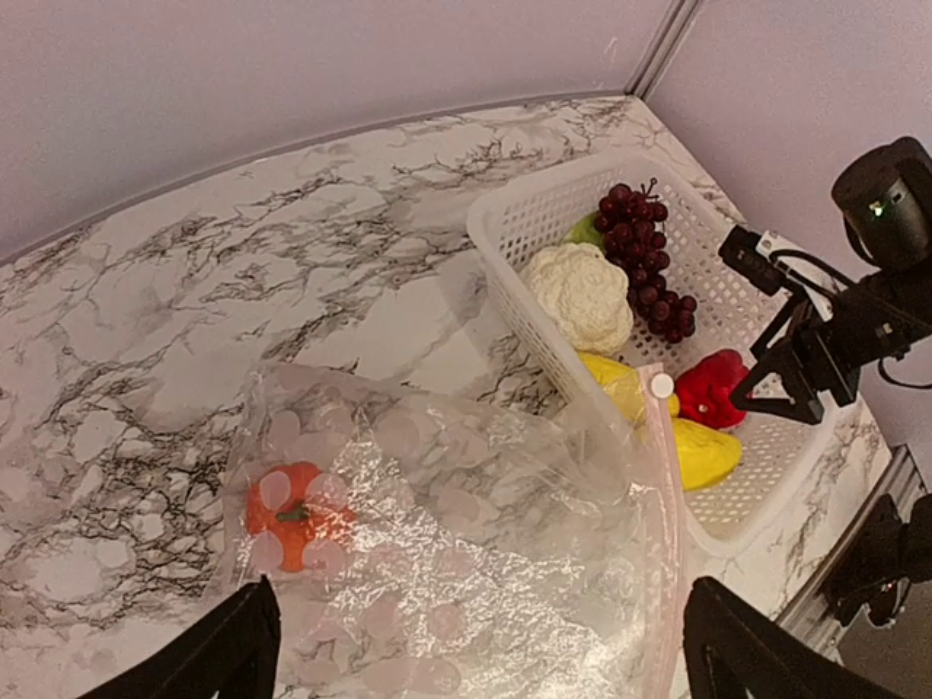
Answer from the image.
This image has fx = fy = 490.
Input: What is the projected distance from the fingertips to the food located at (704,389) along the approach direction? No need to be exact.
Output: Looking down the gripper's axis, the fingertips are behind the food located at (704,389) by 30 cm.
Input: how much do i slide the jaws over and up or down so they're lined up on the white basket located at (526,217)
No need to be exact.
Output: The alignment correction needed for the white basket in the gripper frame is 4 cm to the right and 2 cm up.
Input: Please report the distance between the fingertips and the cauliflower. No need to be exact.
Output: Measured from the fingertips, the cauliflower is 34 cm away.
Input: hmm, the food located at (704,389)... left of my hand or right?
Output: Relative to the end effector, the food located at (704,389) falls on the right.
